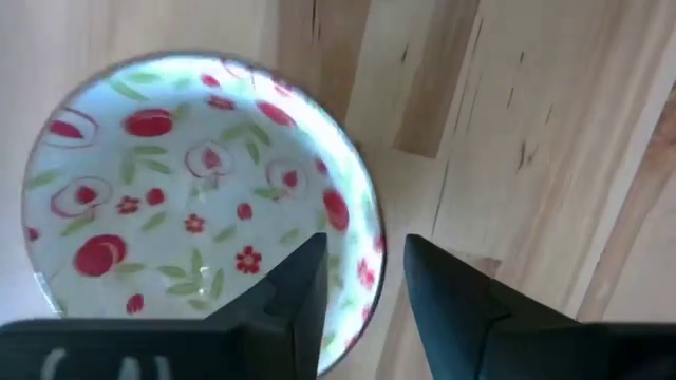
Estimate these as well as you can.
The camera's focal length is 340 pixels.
Prompt: Where is the cherry-pattern bowl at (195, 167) relative to my fingertips, in my own frame? Reply in plain English.
Response: To touch the cherry-pattern bowl, the robot must shift its gripper 7.4cm left, 1.4cm up and 4.9cm forward.

